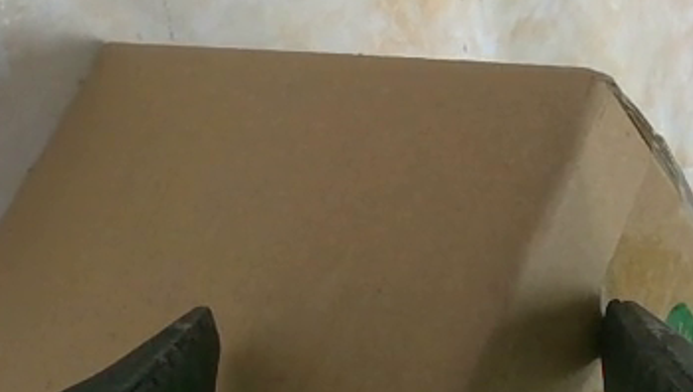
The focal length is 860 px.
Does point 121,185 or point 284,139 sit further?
point 121,185

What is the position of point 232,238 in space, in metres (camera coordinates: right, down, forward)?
(-0.022, 0.008, 0.172)

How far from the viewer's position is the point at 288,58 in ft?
0.632

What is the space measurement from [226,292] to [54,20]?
13.1 centimetres

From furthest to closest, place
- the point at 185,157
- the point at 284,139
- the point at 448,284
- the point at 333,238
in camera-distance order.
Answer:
1. the point at 185,157
2. the point at 284,139
3. the point at 333,238
4. the point at 448,284

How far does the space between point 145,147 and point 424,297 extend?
10.8 cm

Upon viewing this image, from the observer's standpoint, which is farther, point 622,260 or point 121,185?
point 121,185

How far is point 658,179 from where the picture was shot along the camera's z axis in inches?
5.90

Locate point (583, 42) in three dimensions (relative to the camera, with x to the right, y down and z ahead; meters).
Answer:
(0.126, -0.082, 0.448)

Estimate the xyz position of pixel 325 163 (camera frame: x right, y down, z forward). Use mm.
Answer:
(-4, -6, 164)

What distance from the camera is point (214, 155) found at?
0.192 metres

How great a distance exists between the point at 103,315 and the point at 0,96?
3.67 inches

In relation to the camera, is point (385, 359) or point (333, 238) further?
point (333, 238)

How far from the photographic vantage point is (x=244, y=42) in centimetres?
30.4

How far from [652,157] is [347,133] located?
0.185ft

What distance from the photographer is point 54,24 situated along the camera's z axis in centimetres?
25.8

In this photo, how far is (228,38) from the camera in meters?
0.299

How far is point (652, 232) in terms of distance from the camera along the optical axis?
15.1cm

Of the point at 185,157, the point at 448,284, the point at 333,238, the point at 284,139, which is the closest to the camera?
the point at 448,284

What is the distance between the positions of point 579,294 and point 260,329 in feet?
0.183

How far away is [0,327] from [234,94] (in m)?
0.086

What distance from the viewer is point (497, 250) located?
0.128 meters

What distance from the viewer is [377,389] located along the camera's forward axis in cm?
12.9
